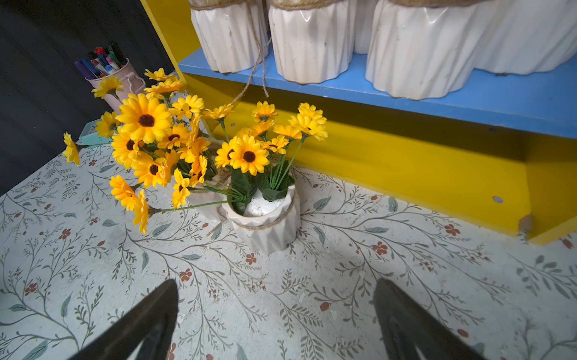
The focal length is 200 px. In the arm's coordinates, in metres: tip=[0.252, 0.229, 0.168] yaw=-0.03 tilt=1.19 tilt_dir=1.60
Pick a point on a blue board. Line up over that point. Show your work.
Blue board: pixel (487, 104)
Going straight down, the gripper lands at: (302, 334)
Offset right in the picture ≈ 0.173 m
Offset up in the picture ≈ 0.129 m
Picture right, in the arm's axes = (cos(yaw), sin(yaw)) = (cos(-0.03), sin(-0.03)) = (1.000, -0.030)
Picture up, in the arm's axes = (-sin(yaw), cos(yaw)) = (0.030, 1.000)
Move = offset right · picture right + offset up · picture up = 0.173 · (1.000, -0.030) + 0.129 · (0.030, 1.000) = (0.177, 0.124) m
New position = tip + move = (0.252, 0.229) + (0.177, 0.124) = (0.429, 0.353) m
Distance to move = √(0.177² + 0.124²) = 0.216 m
Already lined up (within 0.02 m)? 0.216 ≥ 0.02, so no
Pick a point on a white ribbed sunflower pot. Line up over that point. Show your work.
White ribbed sunflower pot: pixel (425, 41)
Going straight down, the gripper lands at: (302, 334)
Offset right in the picture ≈ 0.115 m
Offset up in the picture ≈ 0.146 m
Picture right, in the arm's axes = (cos(yaw), sin(yaw)) = (cos(-0.03), sin(-0.03)) = (1.000, -0.030)
Picture up, in the arm's axes = (-sin(yaw), cos(yaw)) = (0.030, 1.000)
Move = offset right · picture right + offset up · picture up = 0.115 · (1.000, -0.030) + 0.146 · (0.030, 1.000) = (0.119, 0.143) m
New position = tip + move = (0.252, 0.229) + (0.119, 0.143) = (0.371, 0.372) m
Distance to move = √(0.119² + 0.143²) = 0.186 m
Already lined up (within 0.02 m)? 0.186 ≥ 0.02, so no
